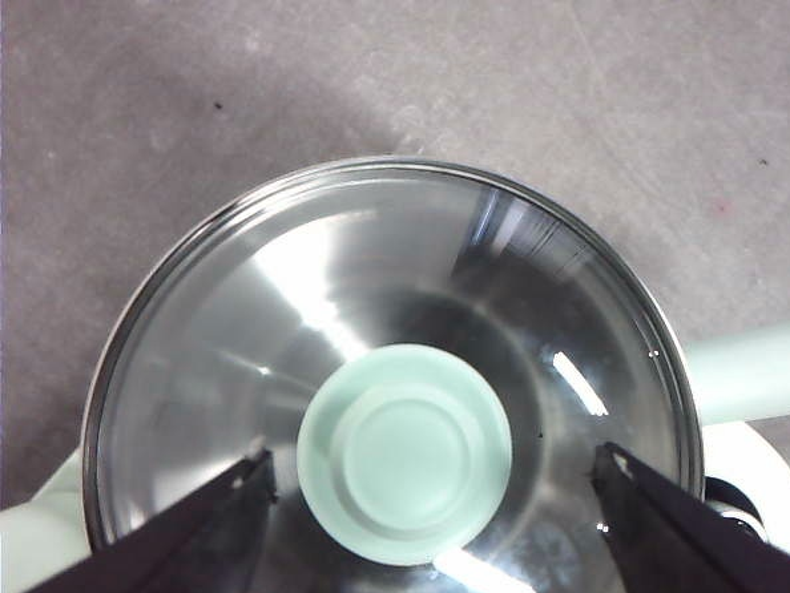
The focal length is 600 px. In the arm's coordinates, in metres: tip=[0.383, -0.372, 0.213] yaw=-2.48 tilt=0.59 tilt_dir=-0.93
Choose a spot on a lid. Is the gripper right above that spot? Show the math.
Lid: pixel (400, 454)
Spot straight below the gripper: (440, 464)
Offset right in the picture ≈ -0.007 m
Offset up in the picture ≈ 0.002 m
Picture right, in the arm's axes = (cos(yaw), sin(yaw)) = (cos(-2.48), sin(-2.48)) = (-0.789, -0.614)
Picture up, in the arm's axes = (-sin(yaw), cos(yaw)) = (0.614, -0.789)
Move = offset right × picture right + offset up × picture up = -0.007 × (-0.789, -0.614) + 0.002 × (0.614, -0.789) = (0.007, 0.003) m
New position = tip + move = (0.383, -0.372) + (0.007, 0.003) = (0.390, -0.369) m
Distance to move = √(0.007² + 0.003²) = 0.008 m
Lined up (within 0.02 m)? 0.008 < 0.02, so yes
